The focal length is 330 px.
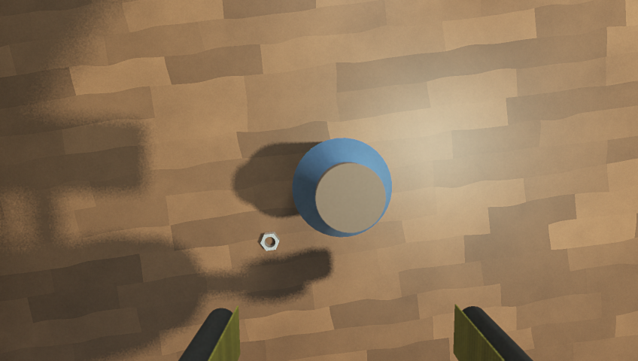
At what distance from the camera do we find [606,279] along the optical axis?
10.81 inches

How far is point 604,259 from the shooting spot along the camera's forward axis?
0.895ft

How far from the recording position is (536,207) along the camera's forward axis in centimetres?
26.7

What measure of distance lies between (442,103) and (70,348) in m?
0.356

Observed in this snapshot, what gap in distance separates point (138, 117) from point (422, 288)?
26.1 centimetres

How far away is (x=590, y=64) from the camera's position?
25.8 centimetres

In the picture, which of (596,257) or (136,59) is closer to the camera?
(136,59)

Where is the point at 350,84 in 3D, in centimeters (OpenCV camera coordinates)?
(2.5, -7.4, 25.4)

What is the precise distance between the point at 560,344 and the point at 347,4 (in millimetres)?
327

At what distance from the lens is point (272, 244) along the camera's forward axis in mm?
264

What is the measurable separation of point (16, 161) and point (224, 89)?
0.551 ft

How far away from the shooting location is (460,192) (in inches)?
10.40

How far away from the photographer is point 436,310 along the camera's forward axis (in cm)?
27.3

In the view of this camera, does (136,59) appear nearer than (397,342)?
Yes

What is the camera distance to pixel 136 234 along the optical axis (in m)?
0.260

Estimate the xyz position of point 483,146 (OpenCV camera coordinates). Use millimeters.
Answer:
(130, -27, 261)
